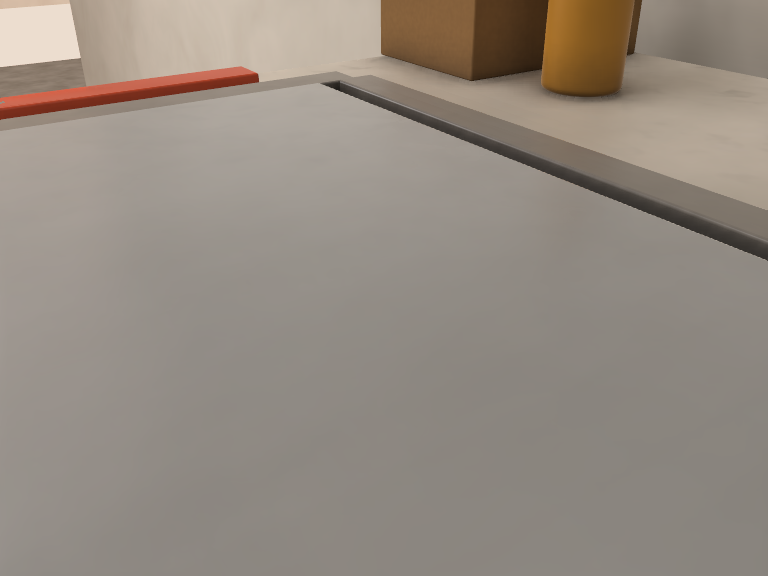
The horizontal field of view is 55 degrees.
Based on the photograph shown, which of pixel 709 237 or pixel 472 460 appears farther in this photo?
pixel 709 237

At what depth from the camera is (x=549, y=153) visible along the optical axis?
382mm

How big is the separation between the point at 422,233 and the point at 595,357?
0.10 meters

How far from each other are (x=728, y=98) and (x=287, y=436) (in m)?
0.56

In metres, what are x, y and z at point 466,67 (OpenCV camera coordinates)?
(0.074, -0.199, 0.661)

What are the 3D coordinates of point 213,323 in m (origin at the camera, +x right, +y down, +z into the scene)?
(-0.054, 0.011, 0.234)

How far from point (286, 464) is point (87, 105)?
452mm

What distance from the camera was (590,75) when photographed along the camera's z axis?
0.60 m

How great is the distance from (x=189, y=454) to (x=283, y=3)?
62.18 inches

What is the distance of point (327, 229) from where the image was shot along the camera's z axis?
29.8 centimetres

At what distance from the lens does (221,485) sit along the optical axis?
170 mm

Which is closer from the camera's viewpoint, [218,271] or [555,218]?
[218,271]

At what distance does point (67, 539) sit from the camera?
156mm

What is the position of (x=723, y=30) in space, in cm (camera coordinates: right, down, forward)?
(36.3, -27.5, 78.3)

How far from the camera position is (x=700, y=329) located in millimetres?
229

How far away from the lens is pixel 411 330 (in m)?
0.23

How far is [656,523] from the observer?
0.523 feet

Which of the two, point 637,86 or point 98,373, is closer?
point 98,373

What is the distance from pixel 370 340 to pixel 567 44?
1.478 ft

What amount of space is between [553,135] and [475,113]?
9.2 centimetres

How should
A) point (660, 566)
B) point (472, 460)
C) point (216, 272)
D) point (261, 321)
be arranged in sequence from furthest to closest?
1. point (216, 272)
2. point (261, 321)
3. point (472, 460)
4. point (660, 566)

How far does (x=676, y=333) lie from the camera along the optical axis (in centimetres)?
22.7

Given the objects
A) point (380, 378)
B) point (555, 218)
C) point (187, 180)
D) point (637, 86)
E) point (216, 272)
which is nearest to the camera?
point (380, 378)
